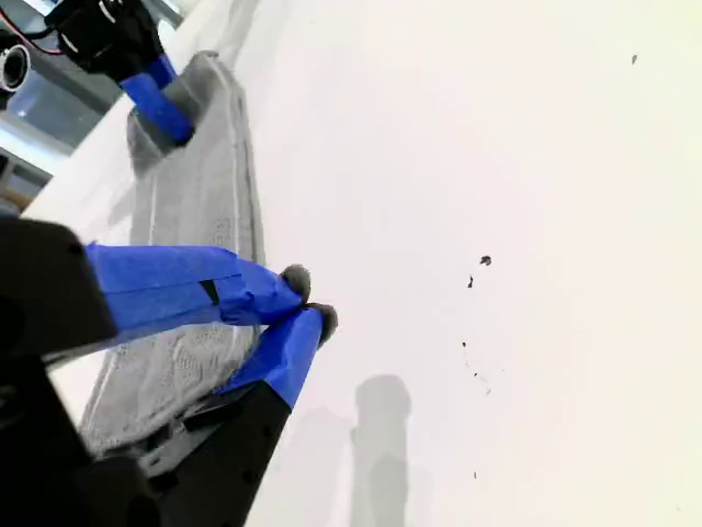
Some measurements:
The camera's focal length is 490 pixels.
### In this image, is the spot at pixel (419,75) over 20 in away from the camera? Yes or no?
No

### how much farther is the spot at pixel (332,26) compared to the spot at pixel (331,174)
I need it in inches. Just the number.
3.2

### I'm trying to figure out if the spot at pixel (677,120) or the spot at pixel (252,187) is closer to the camera. Which?
spot at pixel (677,120)

### Is the spot at pixel (451,96) less than 5.9 in out from the lens? Yes or no?
No

### How much distance separates the camera from the spot at pixel (563,294)? I need it in inches. Just the number.
5.4

### Compute the norm of the vector from the spot at pixel (332,26) to the spot at pixel (677,120). I need it in inches. Just the number.
9.7

